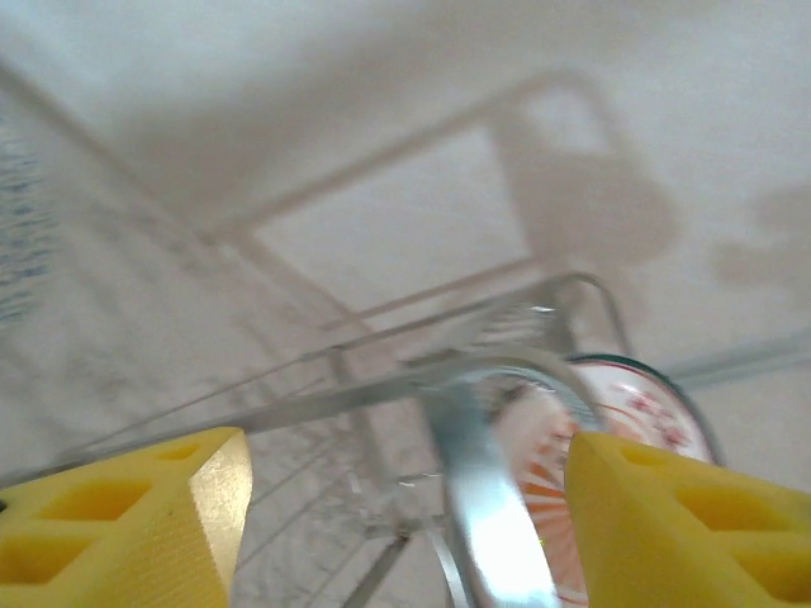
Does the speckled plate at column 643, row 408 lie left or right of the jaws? right
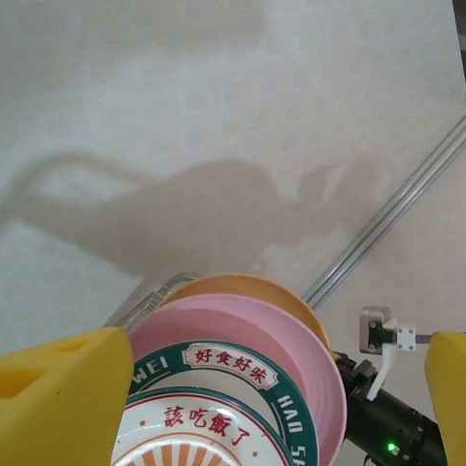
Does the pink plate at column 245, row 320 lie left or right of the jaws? left
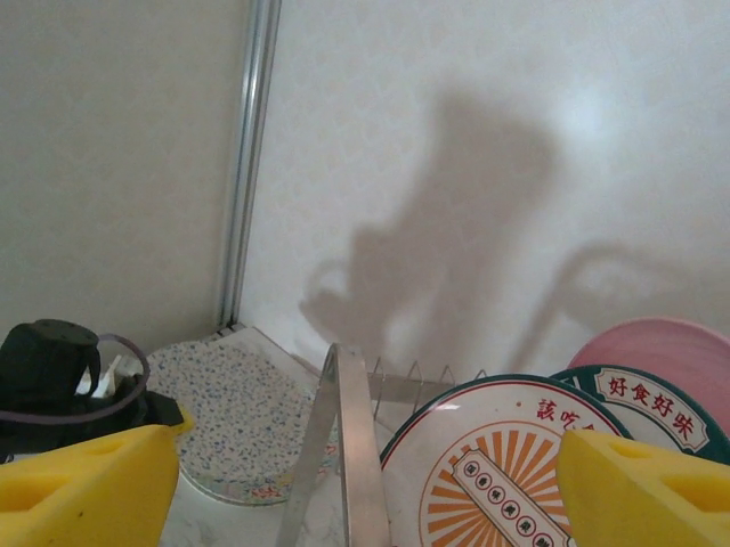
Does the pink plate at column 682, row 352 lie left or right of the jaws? right
